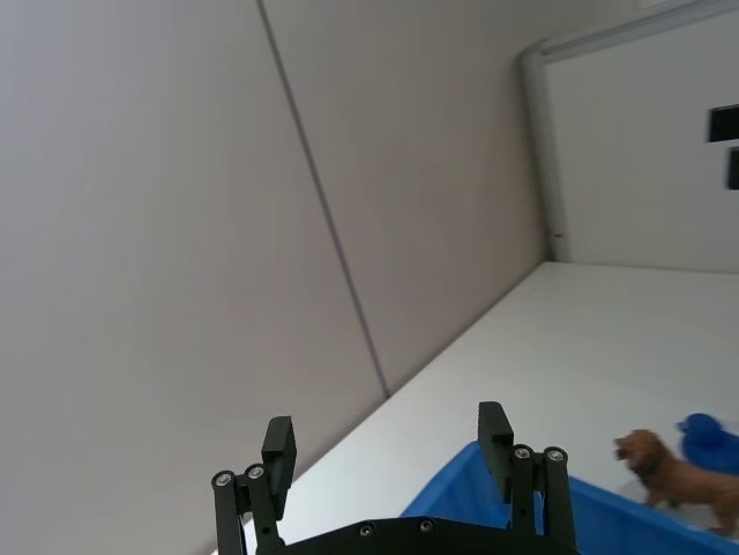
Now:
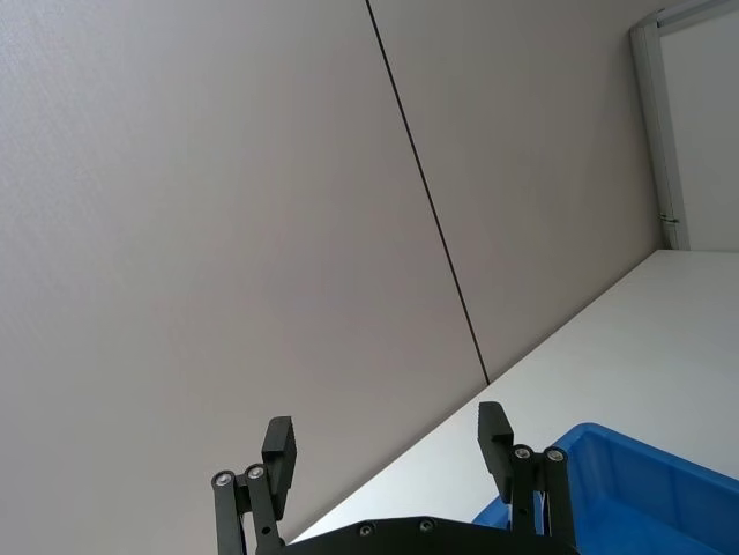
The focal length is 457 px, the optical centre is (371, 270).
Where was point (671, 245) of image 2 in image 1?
[556, 258]
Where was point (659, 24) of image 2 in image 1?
[544, 53]
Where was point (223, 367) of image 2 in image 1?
[83, 394]
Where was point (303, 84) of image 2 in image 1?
[185, 78]
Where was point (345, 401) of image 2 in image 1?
[233, 424]
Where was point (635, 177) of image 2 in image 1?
[525, 193]
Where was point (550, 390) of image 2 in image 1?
[446, 400]
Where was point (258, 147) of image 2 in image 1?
[130, 143]
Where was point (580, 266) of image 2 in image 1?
[476, 277]
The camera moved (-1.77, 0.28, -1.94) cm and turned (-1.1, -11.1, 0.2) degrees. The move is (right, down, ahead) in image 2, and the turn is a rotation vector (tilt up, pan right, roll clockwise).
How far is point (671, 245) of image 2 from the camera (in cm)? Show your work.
Same point in image 1: (556, 258)
Lens distortion: small
With the camera's turn undone = (556, 258) rotated by (1.1, 11.1, -0.2) degrees = (669, 247)
Shift in x = 669 - 671 = -2 px, too small to triangulate
Estimated depth ≈ 73.8 cm
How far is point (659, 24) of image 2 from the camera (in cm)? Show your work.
Same point in image 1: (544, 53)
Lens distortion: small
With the camera's turn undone = (544, 53) rotated by (1.1, 11.1, -0.2) degrees = (656, 19)
Shift in y = 19 - 24 = -5 px, too small to triangulate
Estimated depth ≈ 61.7 cm
